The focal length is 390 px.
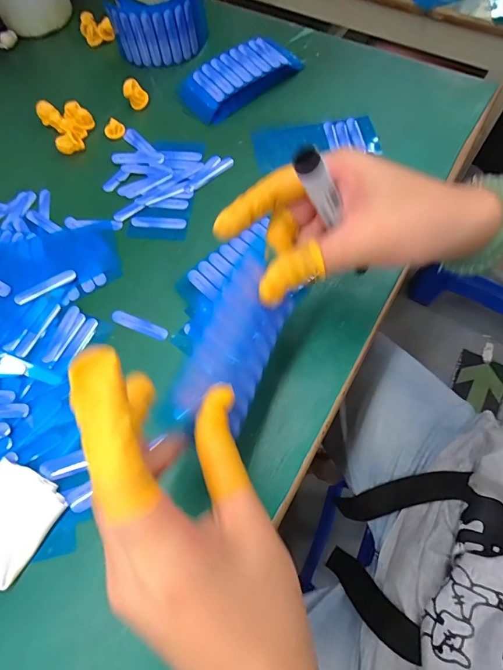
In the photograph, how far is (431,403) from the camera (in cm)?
45.6

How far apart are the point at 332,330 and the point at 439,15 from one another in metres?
0.45

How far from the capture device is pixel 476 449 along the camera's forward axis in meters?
0.40

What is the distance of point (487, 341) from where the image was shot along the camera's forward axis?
1109 mm

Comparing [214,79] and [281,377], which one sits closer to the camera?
[281,377]

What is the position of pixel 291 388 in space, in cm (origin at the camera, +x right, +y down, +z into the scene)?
(3.0, 4.0, 28.8)

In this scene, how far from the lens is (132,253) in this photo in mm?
341

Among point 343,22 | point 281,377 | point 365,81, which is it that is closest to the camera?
point 281,377

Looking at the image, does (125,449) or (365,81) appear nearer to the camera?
(125,449)

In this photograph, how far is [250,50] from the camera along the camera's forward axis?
410 millimetres

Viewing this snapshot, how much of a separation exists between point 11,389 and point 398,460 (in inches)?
15.66

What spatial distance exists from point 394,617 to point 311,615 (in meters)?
0.11

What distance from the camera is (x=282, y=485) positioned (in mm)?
261

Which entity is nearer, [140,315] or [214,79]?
[140,315]

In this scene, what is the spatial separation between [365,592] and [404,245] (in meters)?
0.36

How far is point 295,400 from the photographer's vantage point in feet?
0.93

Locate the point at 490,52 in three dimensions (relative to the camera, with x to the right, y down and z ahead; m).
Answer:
(0.292, -0.346, 0.471)

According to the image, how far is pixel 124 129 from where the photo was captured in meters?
0.41

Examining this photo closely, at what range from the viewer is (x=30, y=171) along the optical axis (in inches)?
15.81

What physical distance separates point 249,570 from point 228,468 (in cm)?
4.3

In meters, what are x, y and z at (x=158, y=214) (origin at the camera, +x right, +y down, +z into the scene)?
(-0.086, -0.112, 0.358)

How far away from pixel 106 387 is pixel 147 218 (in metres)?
0.25

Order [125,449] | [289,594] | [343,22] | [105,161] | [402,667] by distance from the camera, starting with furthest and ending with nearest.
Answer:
[343,22]
[105,161]
[402,667]
[289,594]
[125,449]
